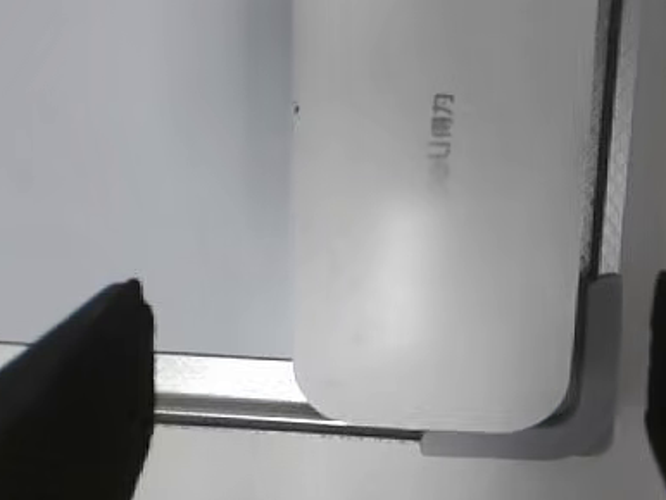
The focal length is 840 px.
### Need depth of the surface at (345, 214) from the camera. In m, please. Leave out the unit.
0.183

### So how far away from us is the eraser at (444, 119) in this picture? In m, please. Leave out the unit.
0.175

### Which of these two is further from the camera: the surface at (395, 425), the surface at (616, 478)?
surface at (616, 478)

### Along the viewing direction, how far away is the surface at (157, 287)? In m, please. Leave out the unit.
0.224

